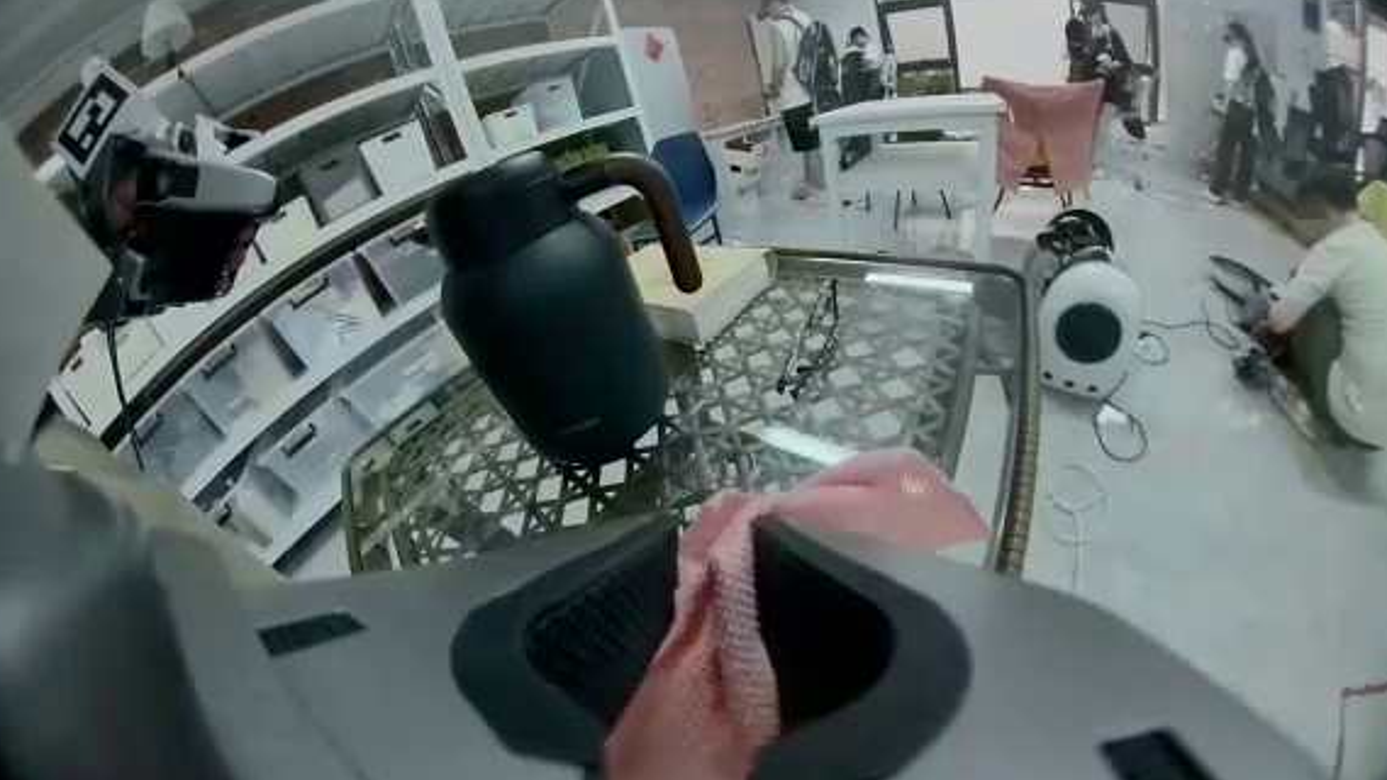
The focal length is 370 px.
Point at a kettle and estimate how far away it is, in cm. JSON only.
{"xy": [542, 303], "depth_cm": 20.1}
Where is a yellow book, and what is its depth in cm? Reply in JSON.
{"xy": [732, 274], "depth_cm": 40.2}
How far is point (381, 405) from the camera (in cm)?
119.7
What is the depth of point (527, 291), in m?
0.20
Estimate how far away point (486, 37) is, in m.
1.62
